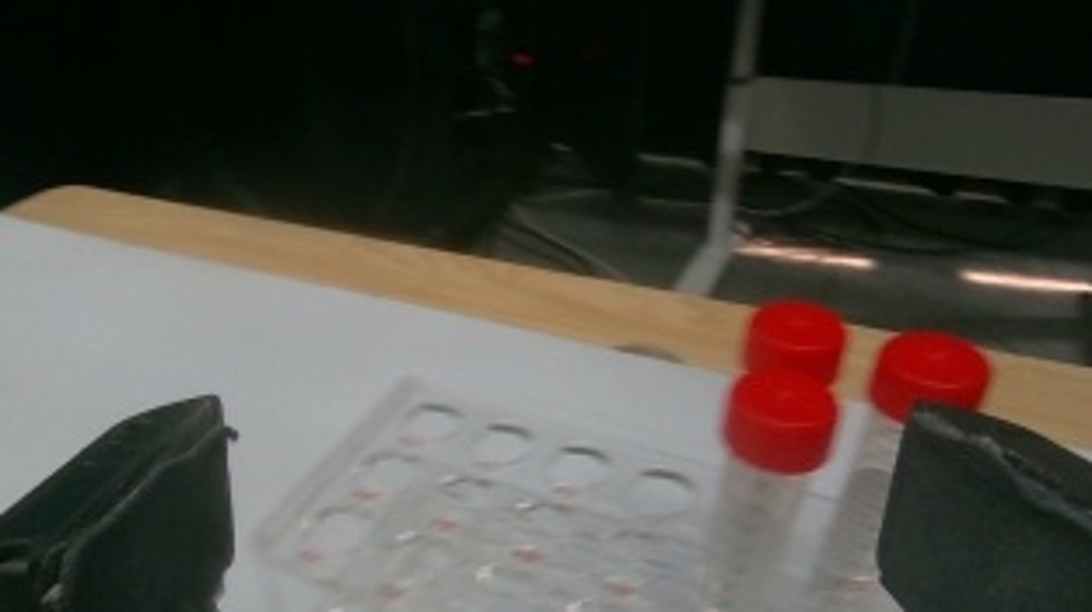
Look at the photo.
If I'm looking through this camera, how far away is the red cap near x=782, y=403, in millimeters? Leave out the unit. 141
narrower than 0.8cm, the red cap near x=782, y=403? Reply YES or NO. NO.
